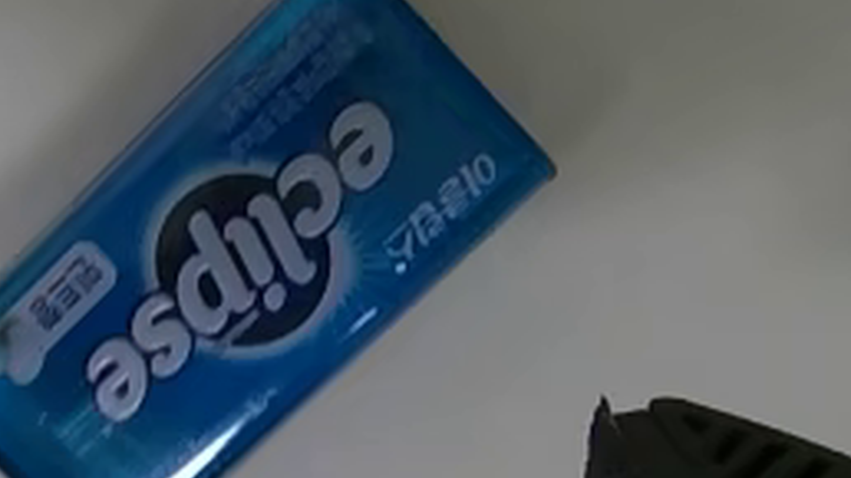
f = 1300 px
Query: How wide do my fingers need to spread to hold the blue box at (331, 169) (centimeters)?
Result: 3.7
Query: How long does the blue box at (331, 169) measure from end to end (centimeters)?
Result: 7.6
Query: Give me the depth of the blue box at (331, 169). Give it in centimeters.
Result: 15.7
